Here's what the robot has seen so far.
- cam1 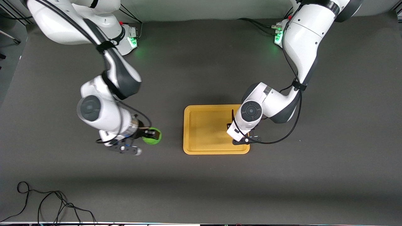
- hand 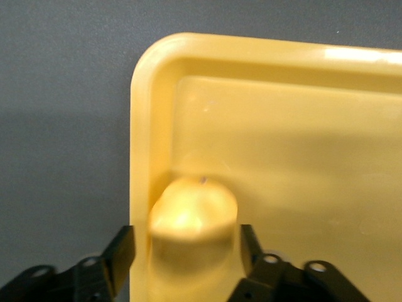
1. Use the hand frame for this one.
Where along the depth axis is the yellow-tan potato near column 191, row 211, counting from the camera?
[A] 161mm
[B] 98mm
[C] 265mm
A
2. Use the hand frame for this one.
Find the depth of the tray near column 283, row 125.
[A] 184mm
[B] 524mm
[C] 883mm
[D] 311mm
A
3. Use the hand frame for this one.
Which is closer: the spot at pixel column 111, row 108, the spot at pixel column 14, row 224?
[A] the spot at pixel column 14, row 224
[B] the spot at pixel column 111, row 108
B
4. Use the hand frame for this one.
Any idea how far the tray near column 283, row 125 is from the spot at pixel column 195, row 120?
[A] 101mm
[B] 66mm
B
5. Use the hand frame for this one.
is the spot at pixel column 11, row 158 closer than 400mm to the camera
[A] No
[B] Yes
B
